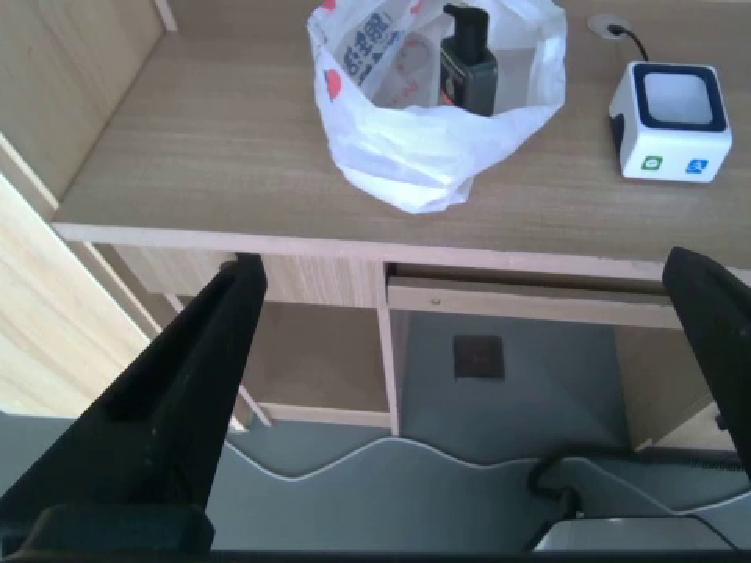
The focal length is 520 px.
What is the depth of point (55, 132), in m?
0.491
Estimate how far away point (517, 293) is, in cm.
57.3
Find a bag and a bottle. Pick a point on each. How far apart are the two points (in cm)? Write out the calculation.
Bag: pixel (412, 146), depth ≈ 45.7 cm
Bottle: pixel (468, 77), depth ≈ 47.4 cm
Gap across the image ≈ 8.7 cm
Depth gap = 47.4 - 45.7 = 1.7 cm
Total distance = sqrt(gap across the image^2 + depth gap^2) = sqrt(8.7^2 + 1.7^2) = 8.9 cm
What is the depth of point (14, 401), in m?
0.998
